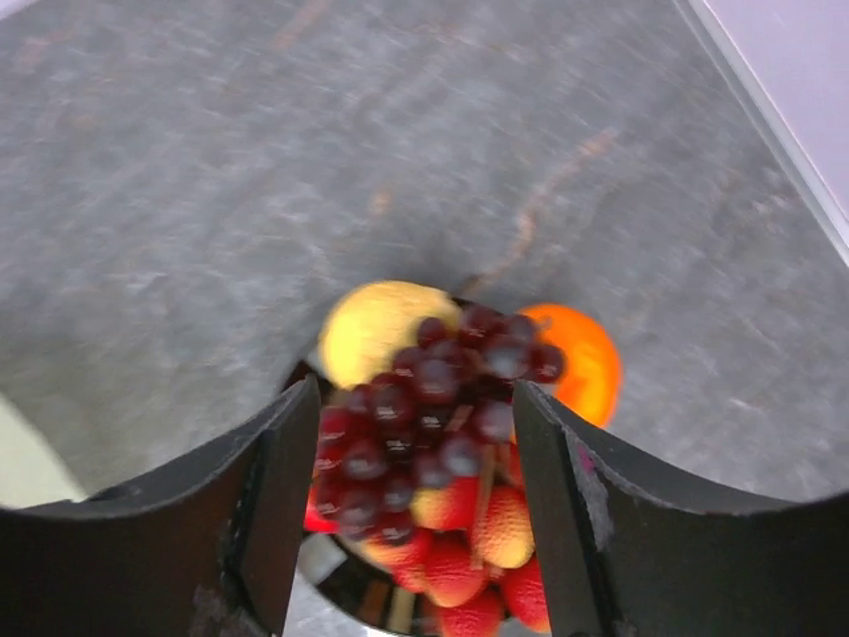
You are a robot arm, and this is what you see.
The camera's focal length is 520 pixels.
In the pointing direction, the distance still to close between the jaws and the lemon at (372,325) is 11 cm.
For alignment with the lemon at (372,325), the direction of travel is left.
